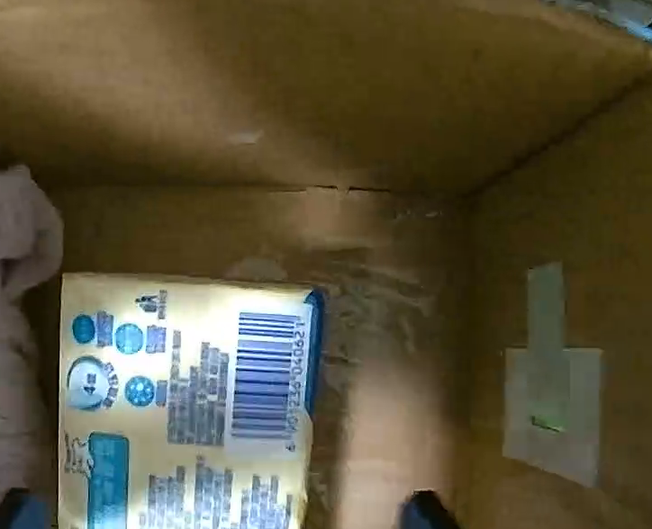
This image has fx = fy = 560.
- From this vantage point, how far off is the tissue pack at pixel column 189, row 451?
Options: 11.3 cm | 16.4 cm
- 11.3 cm
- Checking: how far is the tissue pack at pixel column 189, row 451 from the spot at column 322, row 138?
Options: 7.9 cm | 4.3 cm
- 7.9 cm
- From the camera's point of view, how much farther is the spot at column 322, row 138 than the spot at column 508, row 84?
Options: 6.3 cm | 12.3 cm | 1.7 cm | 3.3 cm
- 3.3 cm
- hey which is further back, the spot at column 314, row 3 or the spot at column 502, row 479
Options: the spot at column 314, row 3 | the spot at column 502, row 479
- the spot at column 502, row 479
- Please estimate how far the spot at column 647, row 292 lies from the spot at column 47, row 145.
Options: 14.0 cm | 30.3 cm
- 14.0 cm
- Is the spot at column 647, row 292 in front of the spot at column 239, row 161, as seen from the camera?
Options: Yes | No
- Yes
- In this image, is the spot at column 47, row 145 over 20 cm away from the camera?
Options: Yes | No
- No
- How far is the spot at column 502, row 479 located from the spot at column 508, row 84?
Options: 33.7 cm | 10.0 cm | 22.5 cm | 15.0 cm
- 10.0 cm
